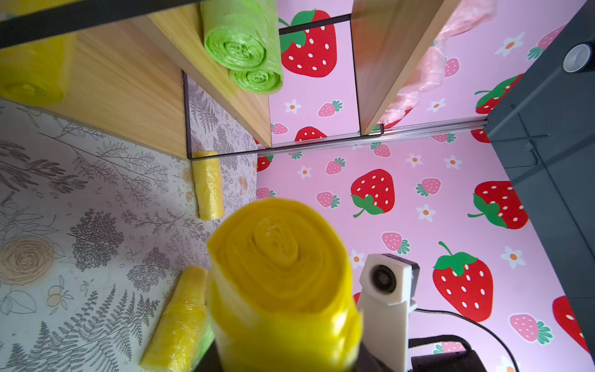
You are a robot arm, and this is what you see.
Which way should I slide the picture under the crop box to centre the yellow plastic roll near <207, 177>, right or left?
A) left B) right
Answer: B)
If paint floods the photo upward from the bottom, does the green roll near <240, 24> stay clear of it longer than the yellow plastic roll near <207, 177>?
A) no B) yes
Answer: B)
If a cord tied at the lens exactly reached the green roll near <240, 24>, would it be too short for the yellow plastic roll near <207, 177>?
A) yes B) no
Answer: A)
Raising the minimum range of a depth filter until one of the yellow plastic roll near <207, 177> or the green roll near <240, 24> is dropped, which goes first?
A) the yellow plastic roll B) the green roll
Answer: B)
